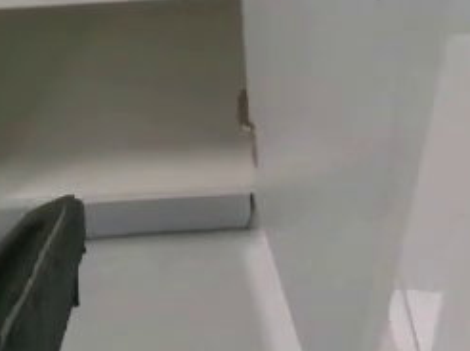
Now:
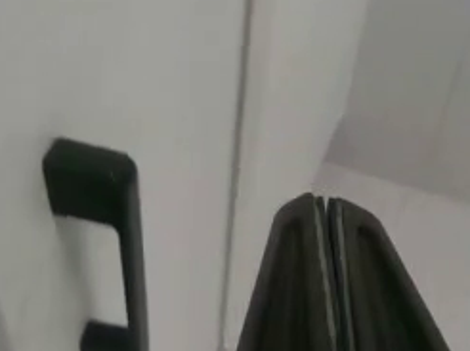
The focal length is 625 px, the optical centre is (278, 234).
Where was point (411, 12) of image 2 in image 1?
out of view
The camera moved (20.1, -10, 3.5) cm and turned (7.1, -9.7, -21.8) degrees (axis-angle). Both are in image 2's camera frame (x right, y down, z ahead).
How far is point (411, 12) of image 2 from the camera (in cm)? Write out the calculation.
In image 1: out of view, so can't triangulate
Depth ~ 97.6 cm
